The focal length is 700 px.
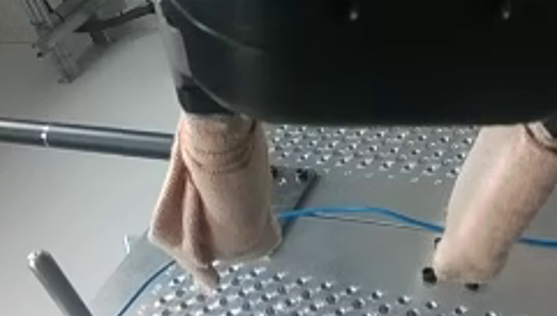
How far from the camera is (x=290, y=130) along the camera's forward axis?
67.4 cm

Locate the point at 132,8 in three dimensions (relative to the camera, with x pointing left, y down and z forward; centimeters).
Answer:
(50.5, -52.2, 252.4)

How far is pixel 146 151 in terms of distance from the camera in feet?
2.551

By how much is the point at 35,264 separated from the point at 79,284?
139.8cm

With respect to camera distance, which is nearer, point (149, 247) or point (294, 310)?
point (294, 310)

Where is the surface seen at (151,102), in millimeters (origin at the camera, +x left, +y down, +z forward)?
(374, -163, 2117)

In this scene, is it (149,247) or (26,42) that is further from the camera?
(26,42)

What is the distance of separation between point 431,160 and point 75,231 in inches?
56.68

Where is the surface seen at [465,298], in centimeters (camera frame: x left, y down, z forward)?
(-12.6, 9.5, 46.4)

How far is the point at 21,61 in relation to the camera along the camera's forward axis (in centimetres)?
259.4

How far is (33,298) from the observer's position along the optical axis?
1.701 m

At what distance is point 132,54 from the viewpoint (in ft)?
7.918

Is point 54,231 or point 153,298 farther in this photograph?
point 54,231

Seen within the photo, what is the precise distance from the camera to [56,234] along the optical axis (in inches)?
73.59

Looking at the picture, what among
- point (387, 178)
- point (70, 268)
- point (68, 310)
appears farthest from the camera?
point (70, 268)

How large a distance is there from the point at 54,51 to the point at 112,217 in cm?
75.2

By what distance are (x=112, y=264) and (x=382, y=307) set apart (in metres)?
1.337

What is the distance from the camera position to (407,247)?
1.683 ft

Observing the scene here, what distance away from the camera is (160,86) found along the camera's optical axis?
2189 mm

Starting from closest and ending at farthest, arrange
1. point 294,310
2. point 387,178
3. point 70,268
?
point 294,310, point 387,178, point 70,268

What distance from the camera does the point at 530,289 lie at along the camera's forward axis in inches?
17.93

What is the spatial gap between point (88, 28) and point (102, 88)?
304mm

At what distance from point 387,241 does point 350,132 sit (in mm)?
149
